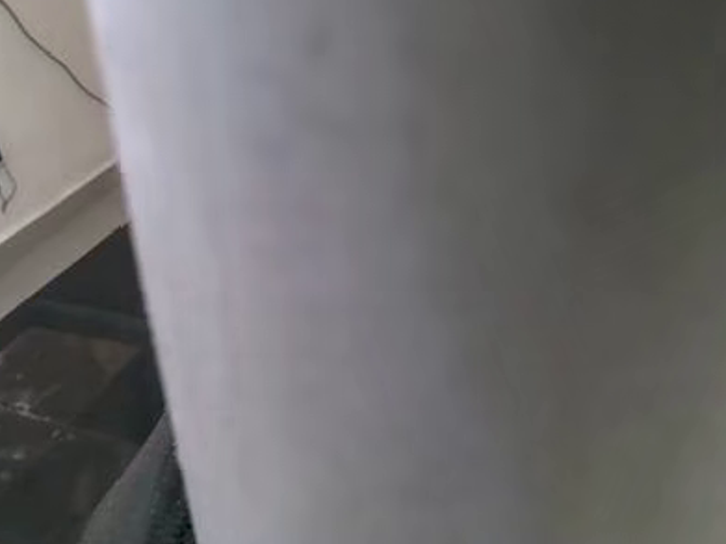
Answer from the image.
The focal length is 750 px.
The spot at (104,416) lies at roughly 11.3 in from the camera.
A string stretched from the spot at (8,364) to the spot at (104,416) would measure 2.3 in.
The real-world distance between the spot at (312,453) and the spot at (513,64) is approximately 1.3 in.
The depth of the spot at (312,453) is 2.4 in.
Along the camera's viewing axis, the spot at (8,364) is 12.4 in out.
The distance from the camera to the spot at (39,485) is 10.3 in.
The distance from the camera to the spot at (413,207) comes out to 2.0 in.
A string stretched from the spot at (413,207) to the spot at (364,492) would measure 1.0 in.
